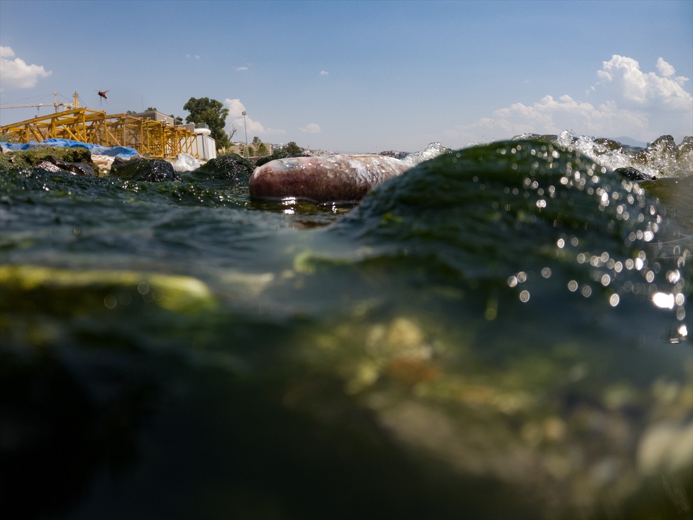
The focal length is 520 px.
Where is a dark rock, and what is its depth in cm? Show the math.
Pixel: (144, 169)
Opposite edges: (111, 167), (179, 175)
Apparent span = √((179 - 111)² + (175 - 167)²) = 68 px
Physical span ≈ 35.0 cm
Depth = focal length · physical span / apparent span = 520 · 35.0 / 68 = 267.6 cm
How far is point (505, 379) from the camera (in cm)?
71.0
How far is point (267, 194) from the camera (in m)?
1.918
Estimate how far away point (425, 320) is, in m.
0.753
